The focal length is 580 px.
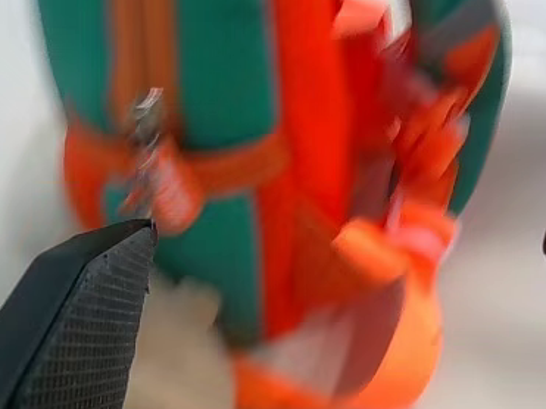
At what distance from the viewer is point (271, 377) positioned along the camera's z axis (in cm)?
22.3

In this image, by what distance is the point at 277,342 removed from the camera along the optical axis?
23.6cm

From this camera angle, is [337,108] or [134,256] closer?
[134,256]

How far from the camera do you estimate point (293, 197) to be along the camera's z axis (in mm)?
194

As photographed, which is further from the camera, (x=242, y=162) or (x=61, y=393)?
(x=242, y=162)

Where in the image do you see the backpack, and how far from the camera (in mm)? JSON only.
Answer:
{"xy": [208, 44], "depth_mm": 162}

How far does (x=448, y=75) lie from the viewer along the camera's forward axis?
204 millimetres

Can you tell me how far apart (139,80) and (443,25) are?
0.337 feet

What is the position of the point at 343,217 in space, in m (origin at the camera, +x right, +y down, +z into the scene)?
(0.026, 0.005, 0.211)

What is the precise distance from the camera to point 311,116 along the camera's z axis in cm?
18.2

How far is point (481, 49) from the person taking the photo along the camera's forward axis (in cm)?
19.8

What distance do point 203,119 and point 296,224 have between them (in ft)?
0.167

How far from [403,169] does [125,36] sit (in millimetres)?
112

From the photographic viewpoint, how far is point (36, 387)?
2.42 inches

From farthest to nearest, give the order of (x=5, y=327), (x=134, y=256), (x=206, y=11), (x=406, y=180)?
(x=406, y=180), (x=206, y=11), (x=134, y=256), (x=5, y=327)

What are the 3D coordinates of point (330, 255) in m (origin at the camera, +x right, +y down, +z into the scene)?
(0.020, 0.018, 0.202)

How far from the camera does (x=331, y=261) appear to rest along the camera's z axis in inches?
7.96

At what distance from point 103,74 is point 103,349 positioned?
0.116 metres
